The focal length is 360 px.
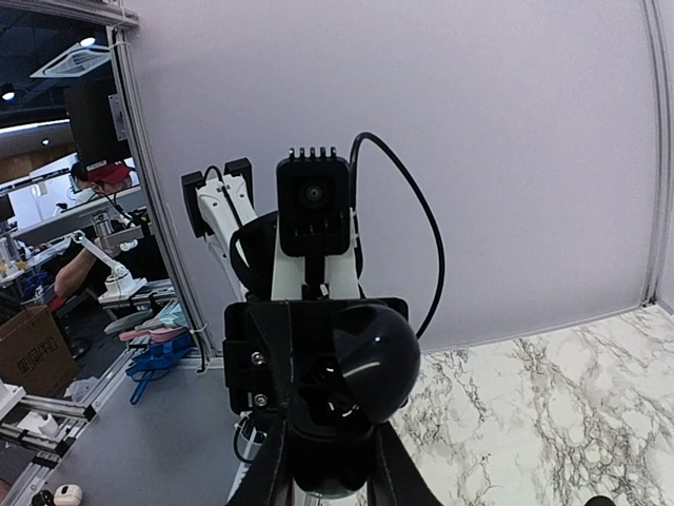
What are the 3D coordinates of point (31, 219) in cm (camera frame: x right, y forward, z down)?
(-298.2, 279.4, -31.0)

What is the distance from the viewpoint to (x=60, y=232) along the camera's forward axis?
2.324ft

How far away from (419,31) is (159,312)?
108.8 centimetres

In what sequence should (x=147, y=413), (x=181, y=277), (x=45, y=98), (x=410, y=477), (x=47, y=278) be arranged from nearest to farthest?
(x=410, y=477) < (x=147, y=413) < (x=181, y=277) < (x=47, y=278) < (x=45, y=98)

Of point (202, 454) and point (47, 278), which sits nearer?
point (202, 454)

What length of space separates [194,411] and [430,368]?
0.43 metres

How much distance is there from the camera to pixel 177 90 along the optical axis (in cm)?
57.3

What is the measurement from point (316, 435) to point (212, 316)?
71.1 centimetres

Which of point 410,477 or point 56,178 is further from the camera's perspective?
point 56,178

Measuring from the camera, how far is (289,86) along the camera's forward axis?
0.56 m

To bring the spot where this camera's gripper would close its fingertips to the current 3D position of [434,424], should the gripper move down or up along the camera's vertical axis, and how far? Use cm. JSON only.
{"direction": "down", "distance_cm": 20.2}

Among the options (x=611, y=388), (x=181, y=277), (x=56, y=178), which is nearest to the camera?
(x=611, y=388)

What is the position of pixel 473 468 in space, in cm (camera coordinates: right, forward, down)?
(18.7, 38.4, 28.0)

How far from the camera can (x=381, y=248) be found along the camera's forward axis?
63.9 cm

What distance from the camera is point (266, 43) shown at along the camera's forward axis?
0.53m

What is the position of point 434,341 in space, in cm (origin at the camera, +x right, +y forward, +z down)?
(21.4, 69.5, 18.1)

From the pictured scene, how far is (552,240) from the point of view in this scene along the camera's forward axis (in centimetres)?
60.1

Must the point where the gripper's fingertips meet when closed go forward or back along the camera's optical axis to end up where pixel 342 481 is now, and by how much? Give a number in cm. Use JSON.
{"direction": "back", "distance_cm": 1.7}

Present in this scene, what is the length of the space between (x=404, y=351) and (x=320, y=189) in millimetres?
113

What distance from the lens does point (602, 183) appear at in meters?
0.55

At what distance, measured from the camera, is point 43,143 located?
145.28 inches

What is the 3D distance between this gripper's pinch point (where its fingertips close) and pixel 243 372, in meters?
0.09

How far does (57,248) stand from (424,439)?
363.2 centimetres

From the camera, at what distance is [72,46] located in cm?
265.9

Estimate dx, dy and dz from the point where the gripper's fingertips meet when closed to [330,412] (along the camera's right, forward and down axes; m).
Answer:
(-0.001, -0.012, -0.013)

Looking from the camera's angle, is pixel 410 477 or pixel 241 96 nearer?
pixel 410 477

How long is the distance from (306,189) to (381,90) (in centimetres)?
44.2
